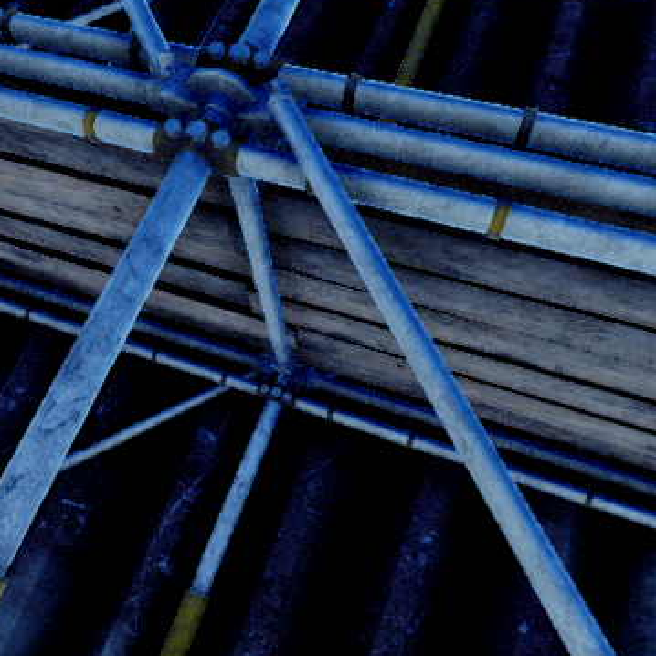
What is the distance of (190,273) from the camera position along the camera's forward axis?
213 centimetres

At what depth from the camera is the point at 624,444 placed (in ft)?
6.97

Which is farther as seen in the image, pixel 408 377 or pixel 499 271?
pixel 408 377

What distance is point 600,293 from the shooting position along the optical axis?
4.76ft

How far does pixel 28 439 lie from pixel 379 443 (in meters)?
1.97

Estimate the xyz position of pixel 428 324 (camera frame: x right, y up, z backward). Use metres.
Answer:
(0.30, 0.01, -1.85)

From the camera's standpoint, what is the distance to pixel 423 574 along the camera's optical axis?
2.32 metres

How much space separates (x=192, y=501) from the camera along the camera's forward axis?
2.46 meters

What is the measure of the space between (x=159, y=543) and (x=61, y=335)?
1182mm

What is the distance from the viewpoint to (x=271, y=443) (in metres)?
2.71

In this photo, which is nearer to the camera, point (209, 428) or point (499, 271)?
point (499, 271)

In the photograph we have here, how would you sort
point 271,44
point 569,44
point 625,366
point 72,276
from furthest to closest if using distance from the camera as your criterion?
point 569,44
point 72,276
point 625,366
point 271,44

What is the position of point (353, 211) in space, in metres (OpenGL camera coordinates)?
(0.04, 0.20, -1.04)

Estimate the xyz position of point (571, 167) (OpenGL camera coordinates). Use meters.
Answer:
(0.43, 0.29, -1.12)

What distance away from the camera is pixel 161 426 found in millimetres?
2757

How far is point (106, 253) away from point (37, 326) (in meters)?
0.99

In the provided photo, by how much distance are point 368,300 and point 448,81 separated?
2.17m

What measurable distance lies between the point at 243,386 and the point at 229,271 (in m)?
0.65

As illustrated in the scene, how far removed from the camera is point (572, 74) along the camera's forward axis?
355 centimetres

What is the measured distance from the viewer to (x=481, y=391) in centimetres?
214

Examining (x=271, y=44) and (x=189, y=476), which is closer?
(x=271, y=44)

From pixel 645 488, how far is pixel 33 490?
225cm

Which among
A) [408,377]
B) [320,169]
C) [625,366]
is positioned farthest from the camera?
[408,377]
